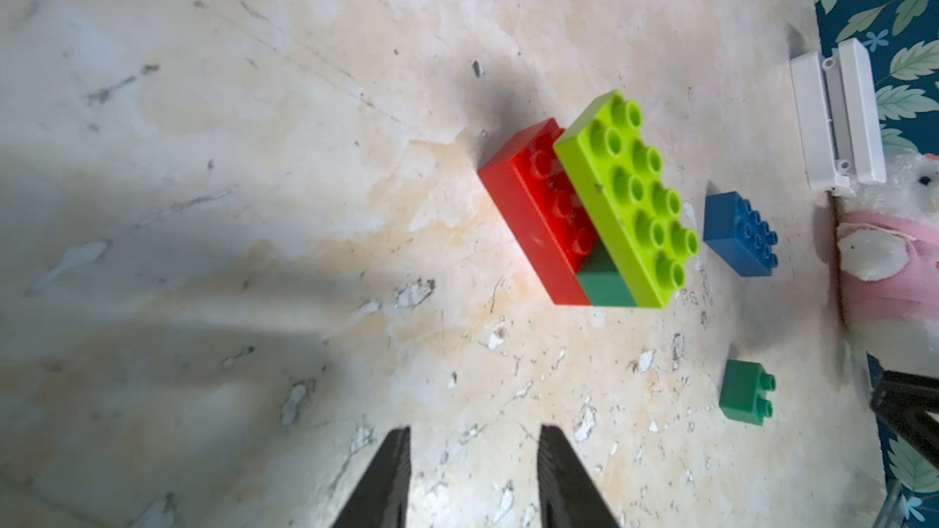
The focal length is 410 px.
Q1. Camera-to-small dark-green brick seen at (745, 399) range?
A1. About 245 mm

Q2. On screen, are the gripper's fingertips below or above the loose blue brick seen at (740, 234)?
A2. Below

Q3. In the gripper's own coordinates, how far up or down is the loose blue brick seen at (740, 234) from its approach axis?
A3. Down by 36 mm

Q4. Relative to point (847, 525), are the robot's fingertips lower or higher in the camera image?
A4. Higher

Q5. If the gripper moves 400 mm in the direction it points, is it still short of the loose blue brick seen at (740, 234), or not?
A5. No

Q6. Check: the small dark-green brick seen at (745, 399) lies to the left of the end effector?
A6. No

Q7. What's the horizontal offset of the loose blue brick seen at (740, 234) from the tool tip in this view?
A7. Right by 164 mm

